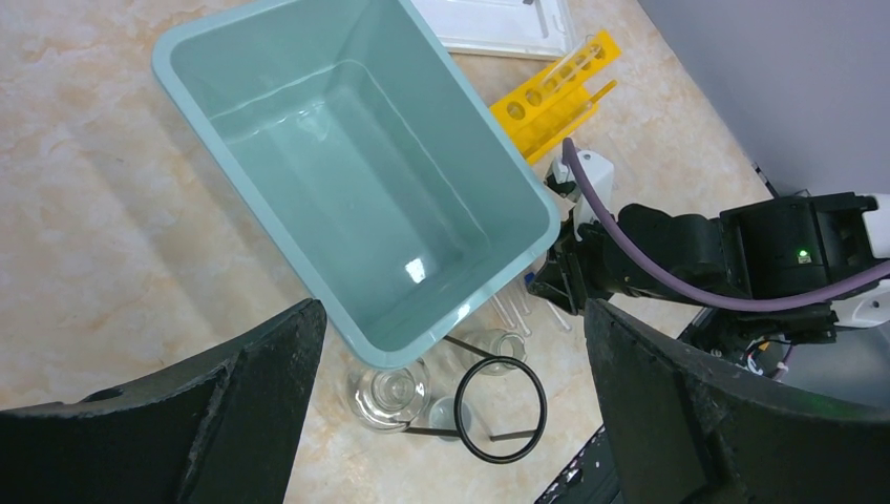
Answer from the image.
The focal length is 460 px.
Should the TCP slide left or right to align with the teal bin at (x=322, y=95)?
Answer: Left.
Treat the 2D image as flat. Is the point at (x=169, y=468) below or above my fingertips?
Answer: Below.
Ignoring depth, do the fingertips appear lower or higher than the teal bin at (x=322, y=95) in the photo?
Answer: Lower.
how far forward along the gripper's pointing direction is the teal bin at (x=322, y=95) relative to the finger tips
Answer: Around 36.5 centimeters.
